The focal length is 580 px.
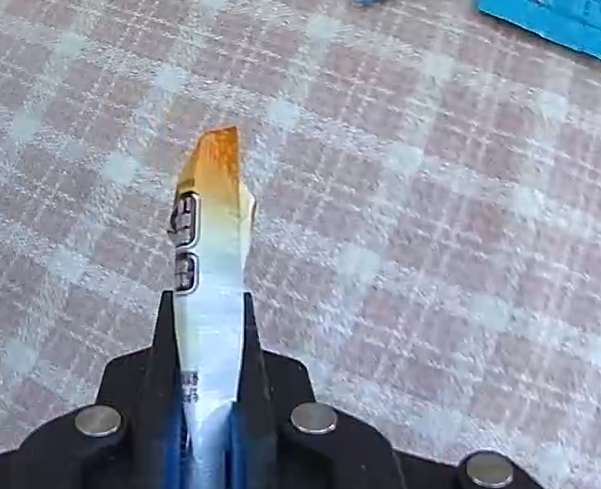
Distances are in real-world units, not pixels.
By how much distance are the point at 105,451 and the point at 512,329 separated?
0.17 m

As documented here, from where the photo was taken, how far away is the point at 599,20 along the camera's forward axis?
0.23 m

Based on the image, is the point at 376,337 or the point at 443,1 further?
the point at 443,1

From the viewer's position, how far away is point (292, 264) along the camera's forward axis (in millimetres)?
214

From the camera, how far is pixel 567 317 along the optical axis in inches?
8.13

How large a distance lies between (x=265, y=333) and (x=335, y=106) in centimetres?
9.2

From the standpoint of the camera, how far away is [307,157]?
22.1cm

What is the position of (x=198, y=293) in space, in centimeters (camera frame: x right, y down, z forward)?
(-1.7, 0.8, 9.6)

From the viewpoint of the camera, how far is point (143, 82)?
22.8cm

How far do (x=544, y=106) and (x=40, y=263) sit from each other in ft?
0.72

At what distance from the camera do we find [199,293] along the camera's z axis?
0.10 m

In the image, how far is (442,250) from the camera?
0.21m

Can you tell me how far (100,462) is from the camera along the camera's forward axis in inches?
2.87

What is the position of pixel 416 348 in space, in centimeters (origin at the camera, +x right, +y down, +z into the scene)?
(4.3, 3.9, 20.7)

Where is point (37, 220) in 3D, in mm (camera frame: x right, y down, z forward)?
(-108, -8, 220)

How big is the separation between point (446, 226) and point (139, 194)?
12.0cm

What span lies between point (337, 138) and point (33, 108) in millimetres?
134

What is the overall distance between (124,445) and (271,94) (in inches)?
6.87

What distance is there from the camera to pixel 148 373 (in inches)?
3.68

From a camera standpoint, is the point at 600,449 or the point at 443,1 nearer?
the point at 600,449

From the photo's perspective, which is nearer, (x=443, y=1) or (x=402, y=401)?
(x=402, y=401)
